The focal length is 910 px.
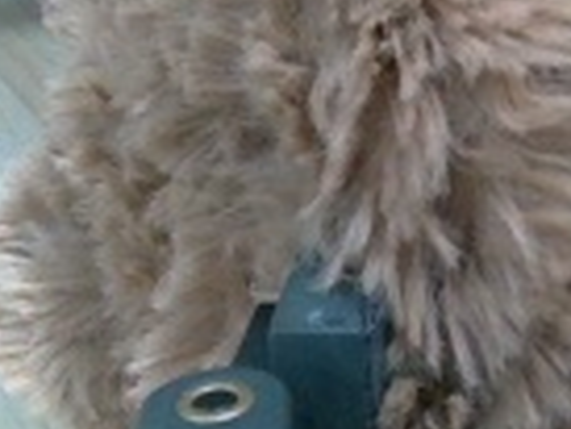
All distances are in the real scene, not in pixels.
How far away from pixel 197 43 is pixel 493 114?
0.035m

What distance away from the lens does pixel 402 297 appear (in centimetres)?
7.8

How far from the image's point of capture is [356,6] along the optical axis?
0.083 m

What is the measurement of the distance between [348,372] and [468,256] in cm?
1.4

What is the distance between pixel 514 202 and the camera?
75mm

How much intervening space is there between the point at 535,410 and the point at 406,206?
0.068 ft

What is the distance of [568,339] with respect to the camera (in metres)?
0.073

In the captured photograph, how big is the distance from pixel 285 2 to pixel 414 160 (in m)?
0.022

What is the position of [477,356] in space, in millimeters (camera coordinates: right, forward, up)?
(16, 76, -12)

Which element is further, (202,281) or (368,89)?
(202,281)

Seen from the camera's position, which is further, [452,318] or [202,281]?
[202,281]

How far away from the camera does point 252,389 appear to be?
73mm

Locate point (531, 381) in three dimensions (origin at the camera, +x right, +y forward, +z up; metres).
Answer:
(0.021, 0.074, -0.014)

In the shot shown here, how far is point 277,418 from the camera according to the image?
7.0cm

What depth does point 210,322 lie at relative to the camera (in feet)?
0.332

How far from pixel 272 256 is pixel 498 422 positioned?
30 mm

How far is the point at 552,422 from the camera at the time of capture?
0.074 meters

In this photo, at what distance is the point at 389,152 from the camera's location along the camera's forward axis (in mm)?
80

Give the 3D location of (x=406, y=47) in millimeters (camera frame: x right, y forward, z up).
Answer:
(11, 79, 15)
